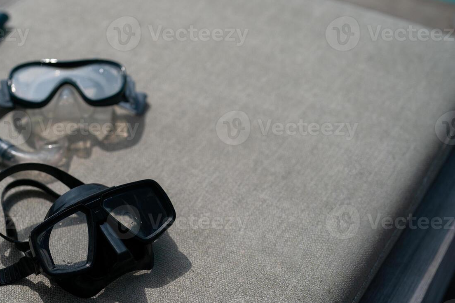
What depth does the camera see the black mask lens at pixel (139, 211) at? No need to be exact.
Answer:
Roughly 91 centimetres
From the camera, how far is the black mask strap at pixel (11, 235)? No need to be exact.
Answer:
Roughly 94 centimetres
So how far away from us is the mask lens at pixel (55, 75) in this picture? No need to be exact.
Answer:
Roughly 107 centimetres
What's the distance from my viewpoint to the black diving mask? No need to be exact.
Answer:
Roughly 91 centimetres
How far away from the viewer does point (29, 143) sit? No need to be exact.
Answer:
Roughly 105 centimetres
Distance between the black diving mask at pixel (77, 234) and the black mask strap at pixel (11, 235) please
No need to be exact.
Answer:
Roughly 8 centimetres
